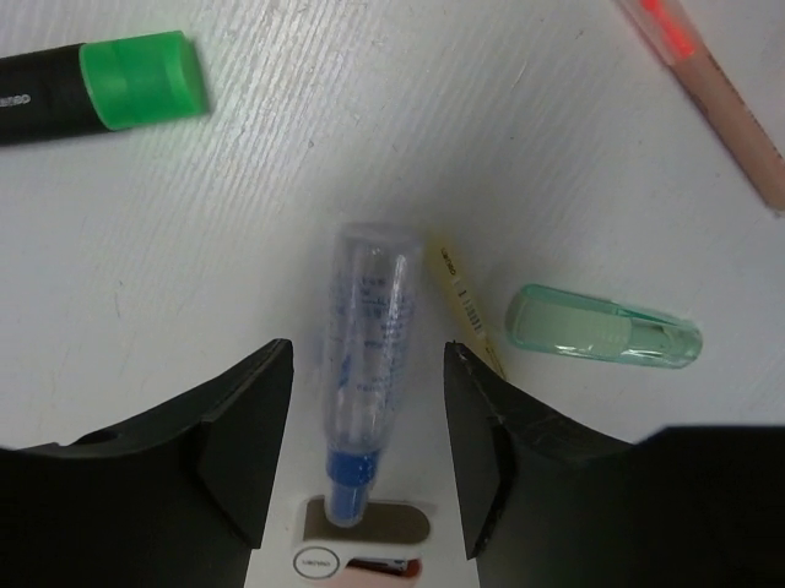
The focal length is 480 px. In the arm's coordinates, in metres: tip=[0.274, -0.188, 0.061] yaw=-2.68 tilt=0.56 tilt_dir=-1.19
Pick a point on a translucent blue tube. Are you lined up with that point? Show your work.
Translucent blue tube: at (377, 262)
Spot straight below the gripper: (365, 319)
Offset right in the picture ≈ 0.005 m
Offset up in the picture ≈ 0.020 m
Picture right, in the arm's axes = (cos(yaw), sin(yaw)) = (cos(-2.68), sin(-2.68)) = (-0.895, -0.445)
Picture up, in the arm's axes = (-sin(yaw), cos(yaw)) = (0.445, -0.895)
Move = offset right × picture right + offset up × picture up = 0.005 × (-0.895, -0.445) + 0.020 × (0.445, -0.895) = (0.004, -0.020) m
New position = tip + move = (0.274, -0.188) + (0.004, -0.020) = (0.278, -0.208) m
Length of the move = √(0.004² + (-0.020)²) = 0.02040 m
Lined up (within 0.02 m)? 0.02040 ≥ 0.02, so no
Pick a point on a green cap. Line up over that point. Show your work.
Green cap: at (142, 80)
Spot straight below the gripper: (365, 319)
Offset right in the picture ≈ -0.070 m
Offset up in the picture ≈ 0.081 m
Picture right, in the arm's axes = (cos(yaw), sin(yaw)) = (cos(-2.68), sin(-2.68)) = (-0.895, -0.445)
Picture up, in the arm's axes = (-sin(yaw), cos(yaw)) = (0.445, -0.895)
Move = offset right × picture right + offset up × picture up = -0.070 × (-0.895, -0.445) + 0.081 × (0.445, -0.895) = (0.099, -0.041) m
New position = tip + move = (0.274, -0.188) + (0.099, -0.041) = (0.373, -0.229) m
Length of the move = √(0.099² + (-0.041)²) = 0.107 m
Lined up before the move (within 0.02 m)? 0.107 ≥ 0.02, so no
